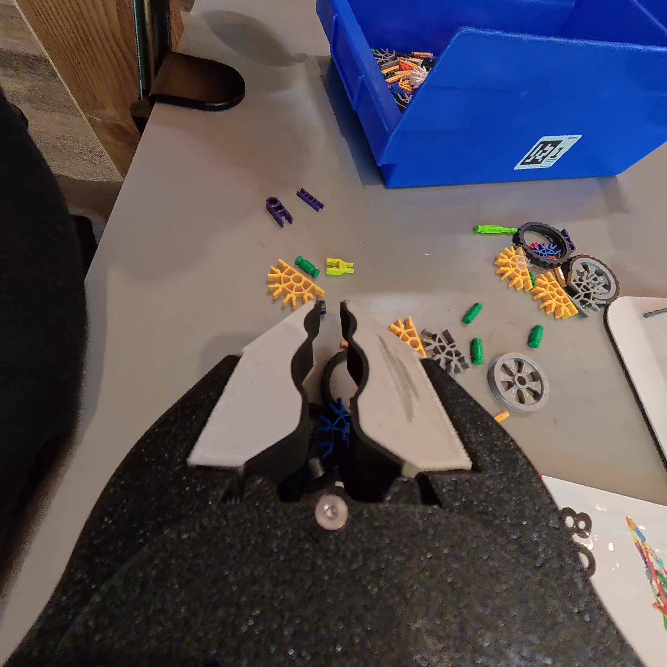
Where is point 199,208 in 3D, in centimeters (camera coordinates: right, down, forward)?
(-9.4, -8.8, 19.7)

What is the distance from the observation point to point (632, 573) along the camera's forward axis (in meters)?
0.150

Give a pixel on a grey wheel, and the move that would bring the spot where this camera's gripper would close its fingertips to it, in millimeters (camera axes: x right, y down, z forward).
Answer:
[518,382], offset (122, 47, 34)

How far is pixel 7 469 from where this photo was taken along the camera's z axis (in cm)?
11.5

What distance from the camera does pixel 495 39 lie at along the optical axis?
0.139 meters

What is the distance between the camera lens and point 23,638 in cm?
11.0

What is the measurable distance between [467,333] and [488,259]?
72 mm

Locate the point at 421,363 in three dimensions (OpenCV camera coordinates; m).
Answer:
(0.029, 0.010, 0.093)

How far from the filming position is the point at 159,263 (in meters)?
0.177

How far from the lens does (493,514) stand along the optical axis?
0.181ft

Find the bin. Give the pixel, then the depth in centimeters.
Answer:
(505, 108), 18.1 centimeters

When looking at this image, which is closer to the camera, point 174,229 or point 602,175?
point 174,229

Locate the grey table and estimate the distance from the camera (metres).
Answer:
(202,253), 0.185 metres

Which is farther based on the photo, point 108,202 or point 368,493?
point 108,202

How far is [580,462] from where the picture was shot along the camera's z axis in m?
0.174

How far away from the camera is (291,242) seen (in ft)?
0.654

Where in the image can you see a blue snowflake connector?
(334,422)

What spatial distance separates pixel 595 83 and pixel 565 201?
0.352 ft

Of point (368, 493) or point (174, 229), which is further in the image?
point (174, 229)

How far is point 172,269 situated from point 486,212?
9.92 inches

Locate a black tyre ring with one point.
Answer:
(330,364)

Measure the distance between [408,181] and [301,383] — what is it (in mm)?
212
